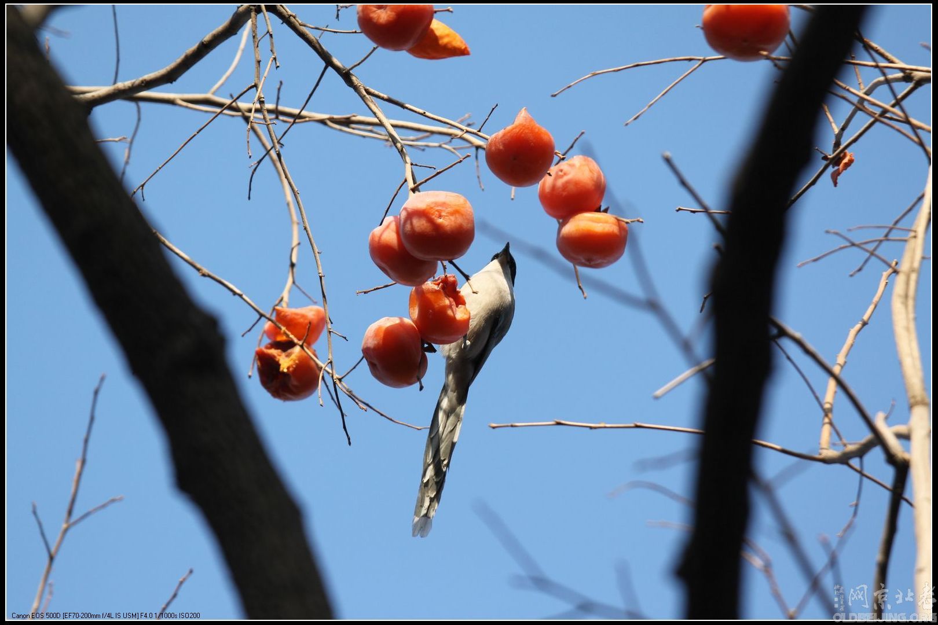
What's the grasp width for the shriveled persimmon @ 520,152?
5.6 cm.
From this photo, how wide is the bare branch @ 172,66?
1.4 cm.
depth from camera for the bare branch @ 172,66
107.9 cm.
